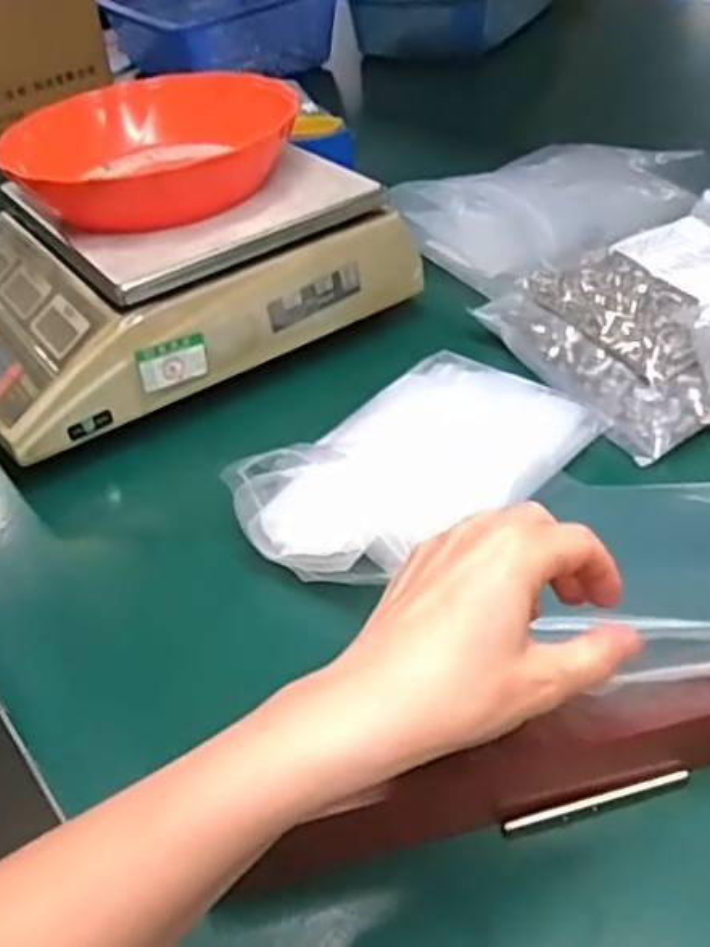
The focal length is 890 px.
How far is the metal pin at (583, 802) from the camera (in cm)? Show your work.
Edges: (500, 830), (690, 773)
Real size ≈ 8.0 cm
Apparent size = √((690 - 500)² + (830 - 773)²) = 198 px
Distance = focal length × real size / apparent size = 890 × 8.0 / 198 = 36.0 cm
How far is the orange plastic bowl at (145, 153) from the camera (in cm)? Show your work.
Edges: (0, 162), (296, 116)
Real size ≈ 22.6 cm
Apparent size = √((296 - 0)² + (162 - 116)²) = 300 px
Distance = focal length × real size / apparent size = 890 × 22.6 / 300 = 67.0 cm
